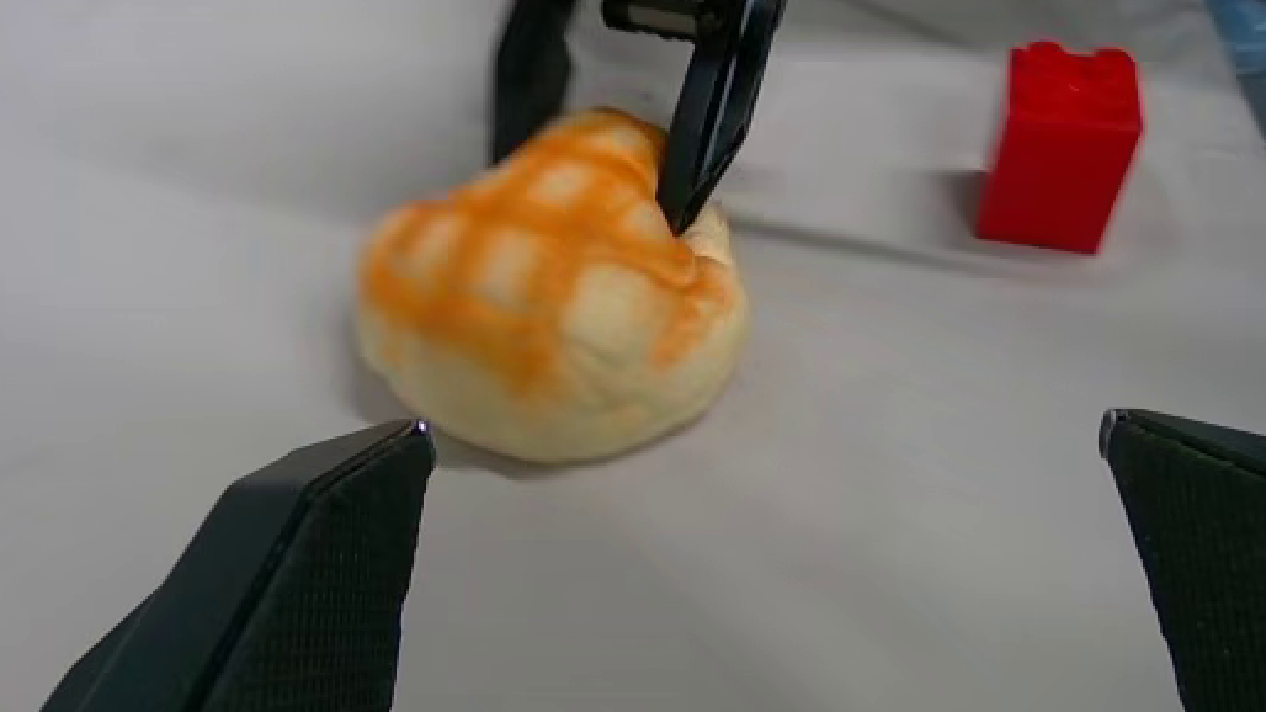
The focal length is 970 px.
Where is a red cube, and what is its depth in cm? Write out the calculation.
Position in the image: (1075, 114)
Endpoints: (1045, 245), (1085, 54)
Apparent span = √((1085 − 1045)² + (245 − 54)²) = 195 px
Real span ≈ 4.5 cm
Distance from the camera = focal length × real span ÷ apparent span = 970 × 4.5 ÷ 195 = 22.4 cm
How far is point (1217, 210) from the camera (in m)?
0.238
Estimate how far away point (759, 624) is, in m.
0.162
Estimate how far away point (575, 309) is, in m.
0.177
